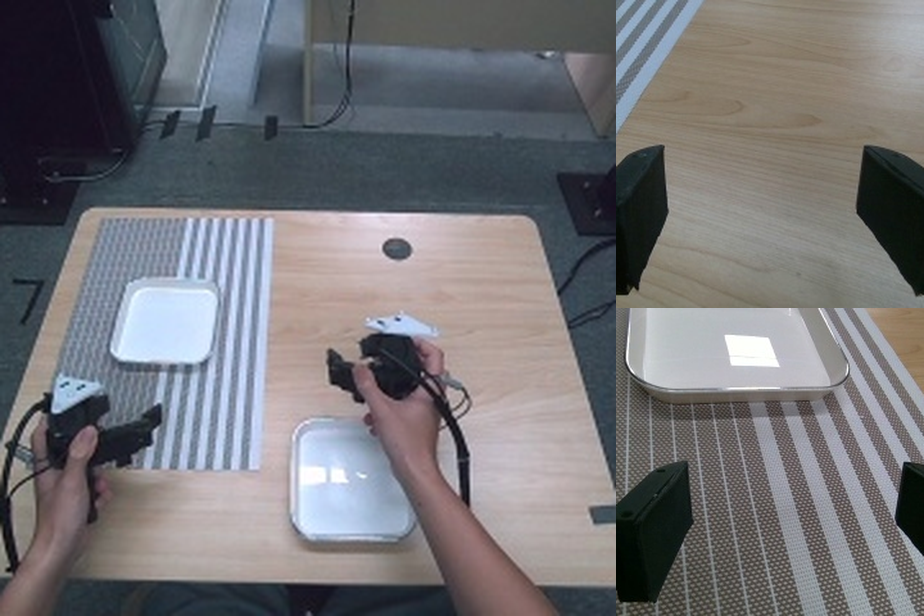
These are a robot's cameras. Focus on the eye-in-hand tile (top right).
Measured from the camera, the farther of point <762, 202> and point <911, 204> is point <762, 202>.
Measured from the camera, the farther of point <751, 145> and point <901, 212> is point <751, 145>.
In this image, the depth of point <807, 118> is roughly 19.8 centimeters.
